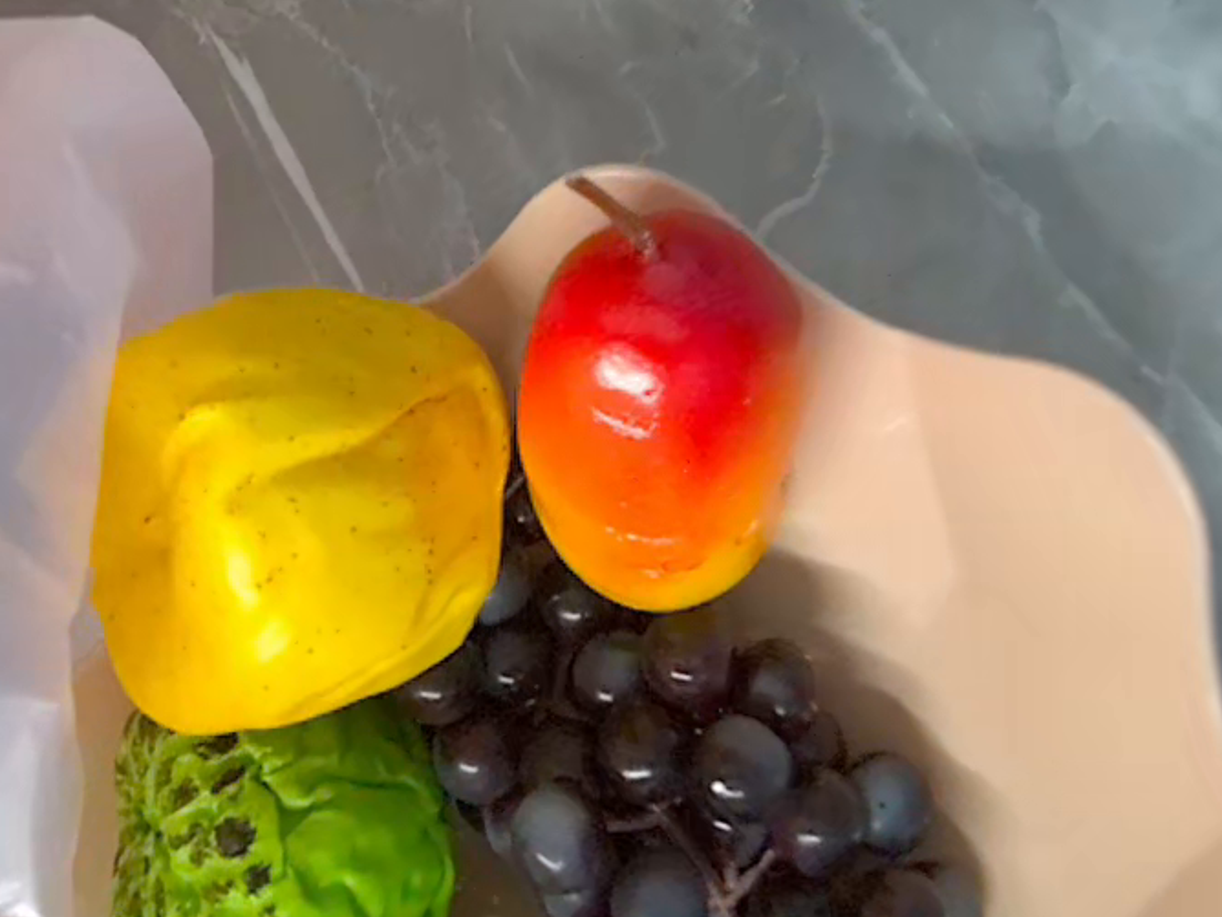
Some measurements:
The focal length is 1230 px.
The red-yellow fruit at (655,407) is roughly 47 millimeters across.
The lemon at (295,504) appears at a camera distance of 186 millimeters.
The distance from the bumpy green ball at (271,883) to the peach bowl at (1082,626) is 149 millimeters.
